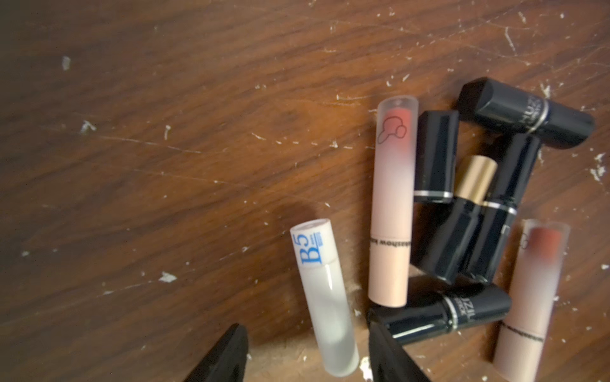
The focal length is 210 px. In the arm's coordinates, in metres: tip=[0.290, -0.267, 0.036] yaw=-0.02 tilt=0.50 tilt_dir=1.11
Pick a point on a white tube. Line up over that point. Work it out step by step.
White tube: pixel (325, 308)
Spot straight below the gripper: (298, 311)
Offset right in the image ≈ 0.009 m
Offset up in the image ≈ 0.008 m
Image right, in the arm's axes = (cos(yaw), sin(yaw)) = (cos(-0.02), sin(-0.02)) = (1.000, -0.020)
Image up, in the arm's axes = (-sin(yaw), cos(yaw)) = (0.020, 1.000)
Move = offset right × image right + offset up × image up = 0.009 × (1.000, -0.020) + 0.008 × (0.020, 1.000) = (0.009, 0.008) m
New position = tip + move = (0.290, -0.267) + (0.009, 0.008) = (0.299, -0.259) m
Length of the move = √(0.009² + 0.008²) = 0.012 m
Lined up to begin with (within 0.02 m)? 0.012 < 0.02, so yes
